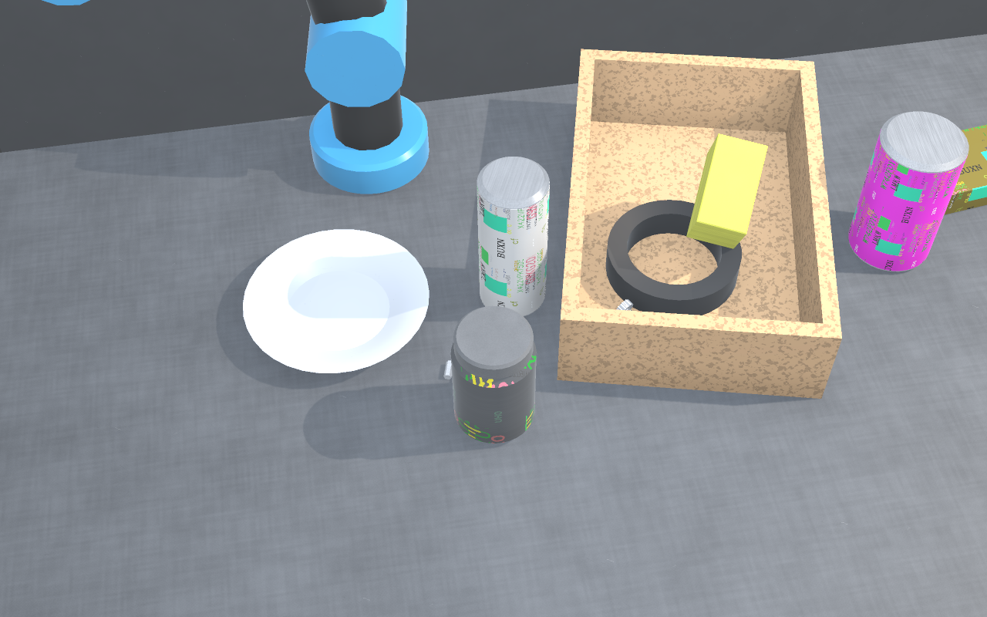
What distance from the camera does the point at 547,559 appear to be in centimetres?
86.6

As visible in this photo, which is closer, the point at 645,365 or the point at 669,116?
the point at 645,365

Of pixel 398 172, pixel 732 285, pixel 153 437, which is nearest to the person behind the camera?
pixel 153 437

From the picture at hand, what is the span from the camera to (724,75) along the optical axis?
108.2 centimetres

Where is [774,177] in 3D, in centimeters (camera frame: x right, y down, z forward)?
(24.4, -11.4, 109.0)

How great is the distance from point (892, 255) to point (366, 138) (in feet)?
1.451

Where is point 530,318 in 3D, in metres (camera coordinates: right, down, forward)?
(0.029, 0.008, 0.999)

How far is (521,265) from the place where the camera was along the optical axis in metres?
0.946

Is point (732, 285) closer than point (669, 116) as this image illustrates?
Yes

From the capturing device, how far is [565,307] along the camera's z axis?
0.910 metres

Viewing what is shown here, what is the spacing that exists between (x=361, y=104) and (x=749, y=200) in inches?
12.51

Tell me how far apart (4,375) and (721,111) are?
63.9cm

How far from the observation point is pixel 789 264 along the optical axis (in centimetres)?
102.8

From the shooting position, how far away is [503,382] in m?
0.864

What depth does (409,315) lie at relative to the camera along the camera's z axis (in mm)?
985

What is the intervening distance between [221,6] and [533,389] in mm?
752

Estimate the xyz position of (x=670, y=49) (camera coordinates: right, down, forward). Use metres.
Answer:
(0.226, -0.330, 1.601)

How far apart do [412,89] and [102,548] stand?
2.790 feet

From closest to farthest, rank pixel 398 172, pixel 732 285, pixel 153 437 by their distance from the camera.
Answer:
1. pixel 153 437
2. pixel 732 285
3. pixel 398 172

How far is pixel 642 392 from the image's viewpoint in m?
0.953

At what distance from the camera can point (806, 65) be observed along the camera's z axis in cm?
107.3

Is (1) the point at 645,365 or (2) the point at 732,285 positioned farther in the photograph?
(2) the point at 732,285

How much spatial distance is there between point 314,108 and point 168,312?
627 millimetres
